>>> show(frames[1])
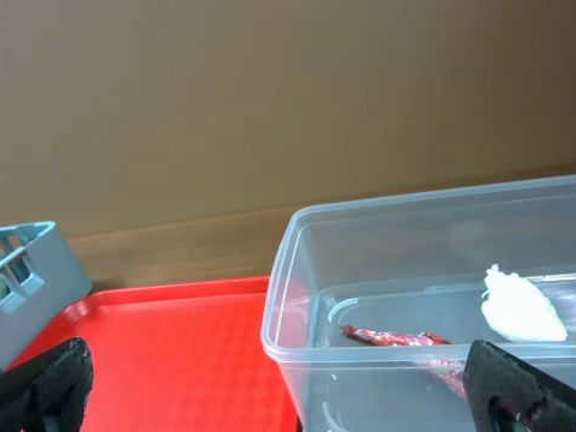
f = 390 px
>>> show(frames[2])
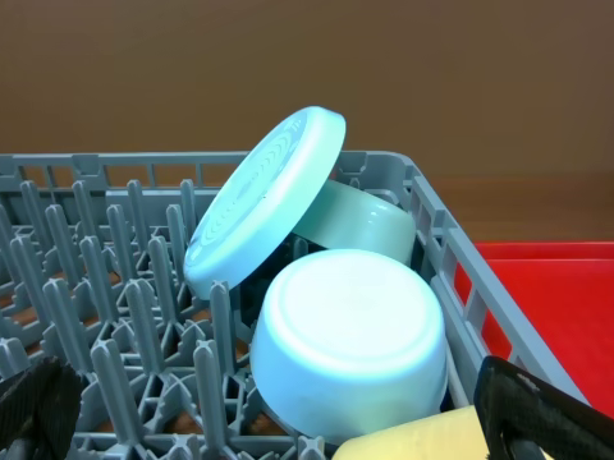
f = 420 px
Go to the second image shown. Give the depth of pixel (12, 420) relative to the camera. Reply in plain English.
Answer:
6.9 cm or so.
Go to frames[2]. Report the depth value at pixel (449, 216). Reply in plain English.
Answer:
Its depth is about 31.4 cm.
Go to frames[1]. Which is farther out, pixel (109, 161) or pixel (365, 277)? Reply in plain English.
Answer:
My answer is pixel (109, 161).
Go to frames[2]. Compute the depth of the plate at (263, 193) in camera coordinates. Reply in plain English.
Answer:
Close to 26.6 cm.
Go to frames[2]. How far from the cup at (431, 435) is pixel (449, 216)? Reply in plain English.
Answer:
~18.1 cm
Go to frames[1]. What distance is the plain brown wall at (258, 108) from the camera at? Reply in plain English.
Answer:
Close to 57.3 cm.
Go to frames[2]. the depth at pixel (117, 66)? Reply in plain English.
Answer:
Maybe 53.2 cm.
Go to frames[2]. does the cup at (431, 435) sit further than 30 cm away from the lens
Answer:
no
